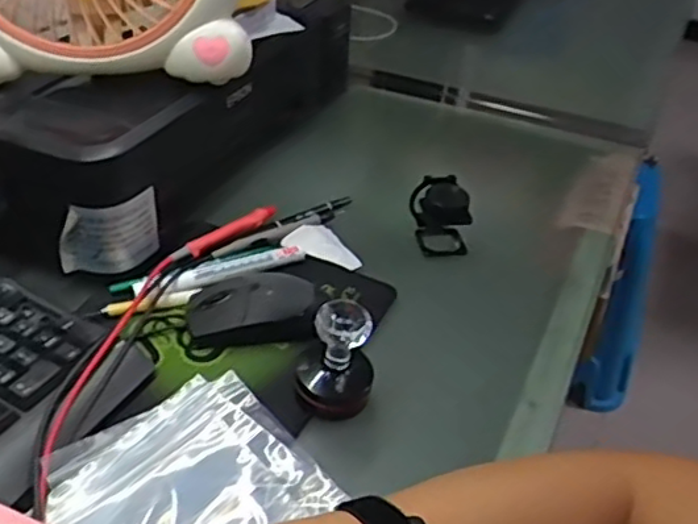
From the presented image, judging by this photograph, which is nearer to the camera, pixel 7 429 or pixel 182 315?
pixel 7 429

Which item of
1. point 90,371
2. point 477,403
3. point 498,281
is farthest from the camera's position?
point 498,281

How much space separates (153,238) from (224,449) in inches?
8.52

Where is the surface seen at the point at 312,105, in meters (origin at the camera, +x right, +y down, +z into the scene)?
(-0.043, -0.185, 0.881)

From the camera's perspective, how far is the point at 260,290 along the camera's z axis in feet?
1.81

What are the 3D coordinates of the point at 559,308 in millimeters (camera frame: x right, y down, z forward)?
(175, 39, 618)

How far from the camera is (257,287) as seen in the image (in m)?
0.55

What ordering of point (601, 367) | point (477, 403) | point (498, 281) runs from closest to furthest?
1. point (477, 403)
2. point (498, 281)
3. point (601, 367)

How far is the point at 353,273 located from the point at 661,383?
119.7 cm

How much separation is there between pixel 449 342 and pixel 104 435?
10.38 inches

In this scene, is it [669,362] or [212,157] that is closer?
[212,157]

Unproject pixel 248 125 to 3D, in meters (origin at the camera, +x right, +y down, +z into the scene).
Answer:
(-0.125, -0.169, 0.921)

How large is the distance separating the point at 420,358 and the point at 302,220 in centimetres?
18.6

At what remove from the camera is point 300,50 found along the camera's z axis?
831 millimetres

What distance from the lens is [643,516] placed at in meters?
0.39

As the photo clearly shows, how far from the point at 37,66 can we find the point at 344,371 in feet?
1.13

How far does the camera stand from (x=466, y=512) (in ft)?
1.23

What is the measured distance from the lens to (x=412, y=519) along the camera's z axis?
36.0 cm

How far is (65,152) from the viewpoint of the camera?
544 mm

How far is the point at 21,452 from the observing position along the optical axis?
0.44 meters

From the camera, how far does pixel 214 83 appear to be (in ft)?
2.09

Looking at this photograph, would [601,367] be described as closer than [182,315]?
No

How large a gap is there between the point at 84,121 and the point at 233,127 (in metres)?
0.37
